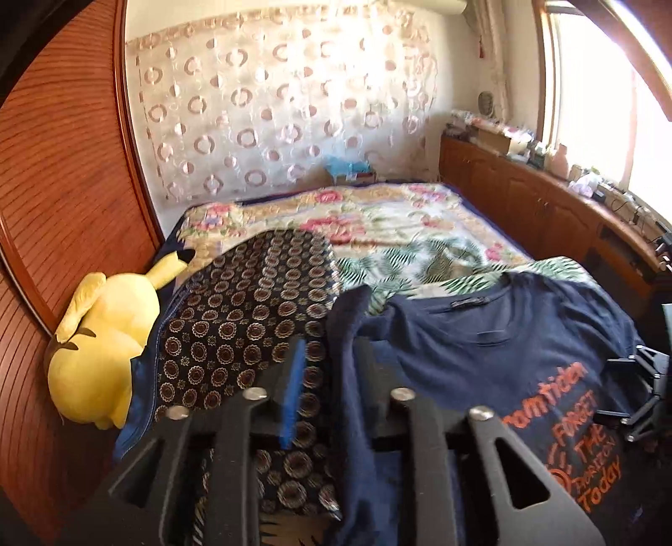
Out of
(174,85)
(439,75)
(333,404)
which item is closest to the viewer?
(333,404)

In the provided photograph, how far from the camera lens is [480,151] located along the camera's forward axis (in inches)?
56.31

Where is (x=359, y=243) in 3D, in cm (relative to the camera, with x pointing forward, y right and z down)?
(89.5, 10.6, -13.6)

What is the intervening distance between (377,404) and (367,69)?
2.019m

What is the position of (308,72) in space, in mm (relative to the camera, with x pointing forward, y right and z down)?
(1322, -143, -1419)

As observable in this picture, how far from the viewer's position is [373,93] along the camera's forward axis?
1.481 metres

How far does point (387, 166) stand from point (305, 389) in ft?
6.586

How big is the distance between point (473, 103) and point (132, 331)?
258.9cm

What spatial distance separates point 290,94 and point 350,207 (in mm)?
1030

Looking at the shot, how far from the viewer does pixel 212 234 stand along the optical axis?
0.979 meters

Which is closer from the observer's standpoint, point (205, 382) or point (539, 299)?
point (205, 382)

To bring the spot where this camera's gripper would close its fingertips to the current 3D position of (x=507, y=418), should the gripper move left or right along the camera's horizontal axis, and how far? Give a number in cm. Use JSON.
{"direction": "right", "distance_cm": 16.6}

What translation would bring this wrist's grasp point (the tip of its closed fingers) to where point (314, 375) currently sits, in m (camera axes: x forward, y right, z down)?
(0.027, -0.009, 0.024)

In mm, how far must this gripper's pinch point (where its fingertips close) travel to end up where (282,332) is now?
62

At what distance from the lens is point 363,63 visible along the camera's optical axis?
131.9cm

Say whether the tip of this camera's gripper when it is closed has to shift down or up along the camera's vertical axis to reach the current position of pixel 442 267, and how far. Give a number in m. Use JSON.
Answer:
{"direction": "up", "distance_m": 0.083}

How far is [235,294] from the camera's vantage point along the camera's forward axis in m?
0.219

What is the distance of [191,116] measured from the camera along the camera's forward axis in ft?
4.325

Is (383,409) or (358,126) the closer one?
(383,409)

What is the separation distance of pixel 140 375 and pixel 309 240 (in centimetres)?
22.5

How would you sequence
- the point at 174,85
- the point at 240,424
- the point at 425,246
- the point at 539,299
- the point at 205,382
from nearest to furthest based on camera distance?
the point at 240,424, the point at 205,382, the point at 539,299, the point at 425,246, the point at 174,85

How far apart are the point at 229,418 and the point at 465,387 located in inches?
8.70

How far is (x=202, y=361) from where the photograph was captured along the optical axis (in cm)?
17.5

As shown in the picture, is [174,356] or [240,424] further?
[174,356]

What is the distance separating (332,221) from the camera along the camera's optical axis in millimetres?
1043

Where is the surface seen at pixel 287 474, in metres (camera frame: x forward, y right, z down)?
(0.114, -0.023, 0.106)

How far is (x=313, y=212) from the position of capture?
111.2 centimetres
